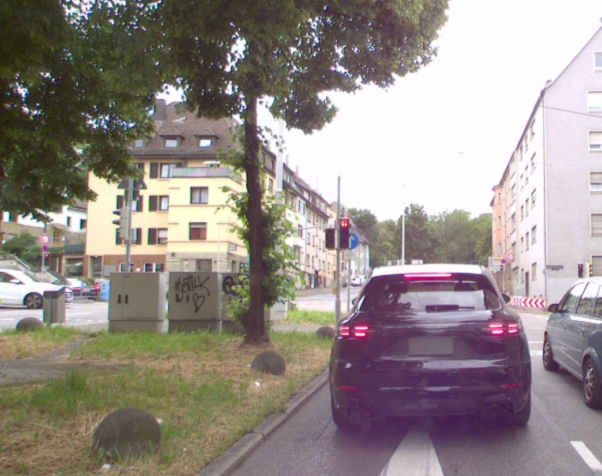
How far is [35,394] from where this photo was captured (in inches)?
235

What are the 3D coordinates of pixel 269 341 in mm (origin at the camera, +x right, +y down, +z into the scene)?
(-491, 1869, 10512)

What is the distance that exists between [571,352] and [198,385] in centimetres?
477

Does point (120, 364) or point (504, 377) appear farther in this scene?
point (120, 364)

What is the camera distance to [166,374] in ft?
25.4

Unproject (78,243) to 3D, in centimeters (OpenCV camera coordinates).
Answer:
(-2117, 70, 6247)

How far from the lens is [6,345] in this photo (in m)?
11.1

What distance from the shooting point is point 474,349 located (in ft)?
15.4

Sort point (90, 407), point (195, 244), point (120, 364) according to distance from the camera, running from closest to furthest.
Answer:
1. point (90, 407)
2. point (120, 364)
3. point (195, 244)

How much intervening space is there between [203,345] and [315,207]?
6757 cm

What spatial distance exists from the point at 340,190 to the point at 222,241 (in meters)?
34.3

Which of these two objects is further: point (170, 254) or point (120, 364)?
point (170, 254)

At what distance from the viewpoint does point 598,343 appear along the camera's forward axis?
5.81m

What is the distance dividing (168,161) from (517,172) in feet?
104

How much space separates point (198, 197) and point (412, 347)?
47.5 m

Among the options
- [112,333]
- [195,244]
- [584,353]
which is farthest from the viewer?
[195,244]

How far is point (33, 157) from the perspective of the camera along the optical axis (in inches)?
406

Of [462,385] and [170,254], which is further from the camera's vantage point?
[170,254]

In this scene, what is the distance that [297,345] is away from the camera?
35.4ft

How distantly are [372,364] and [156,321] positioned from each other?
935cm

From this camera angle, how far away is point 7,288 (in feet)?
81.8

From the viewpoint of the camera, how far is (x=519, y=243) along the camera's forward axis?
47052mm

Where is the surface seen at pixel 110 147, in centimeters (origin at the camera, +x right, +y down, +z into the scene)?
(-319, -154, 1105)
